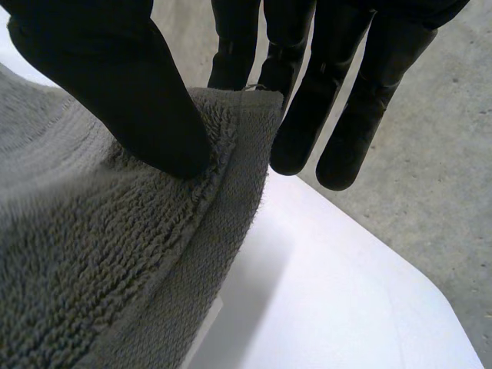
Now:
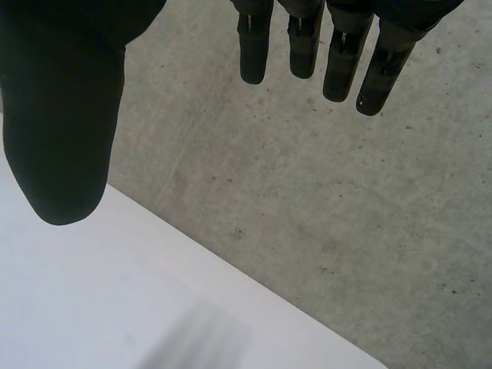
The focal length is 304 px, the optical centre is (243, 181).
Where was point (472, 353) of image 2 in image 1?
out of view
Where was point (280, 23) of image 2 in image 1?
out of view
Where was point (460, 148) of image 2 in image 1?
out of view
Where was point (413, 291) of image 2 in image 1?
[488, 179]
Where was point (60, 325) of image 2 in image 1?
out of view
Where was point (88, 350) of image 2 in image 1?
out of view
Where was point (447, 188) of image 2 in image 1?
out of view
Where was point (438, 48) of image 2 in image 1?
out of view
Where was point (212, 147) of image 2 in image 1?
out of view
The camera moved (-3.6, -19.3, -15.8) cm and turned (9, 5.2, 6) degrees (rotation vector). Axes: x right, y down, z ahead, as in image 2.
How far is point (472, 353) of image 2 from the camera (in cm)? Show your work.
Match in image 1: out of view, so can't triangulate
Depth ≈ 60.0 cm
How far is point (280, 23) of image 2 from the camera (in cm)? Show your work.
Match in image 1: out of view, so can't triangulate
Depth ≈ 63.3 cm
